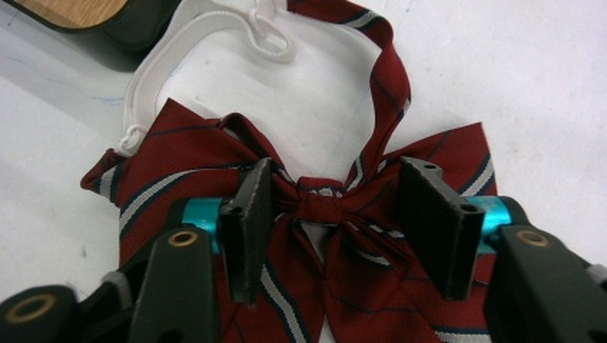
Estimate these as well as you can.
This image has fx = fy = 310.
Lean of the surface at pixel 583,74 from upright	90 deg
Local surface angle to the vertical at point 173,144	85 deg
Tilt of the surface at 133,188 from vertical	73 deg
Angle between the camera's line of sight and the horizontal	81 deg
